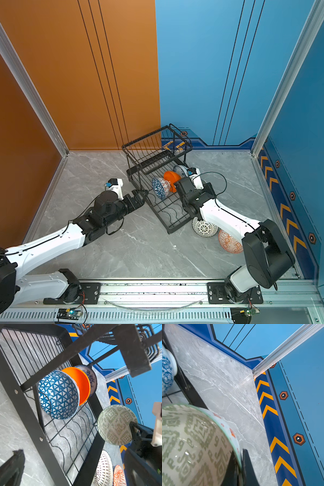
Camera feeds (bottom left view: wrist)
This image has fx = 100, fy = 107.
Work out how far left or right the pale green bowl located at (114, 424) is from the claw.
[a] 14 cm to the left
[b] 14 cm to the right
[b] 14 cm to the right
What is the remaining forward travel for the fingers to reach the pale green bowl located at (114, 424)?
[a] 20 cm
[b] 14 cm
[a] 20 cm
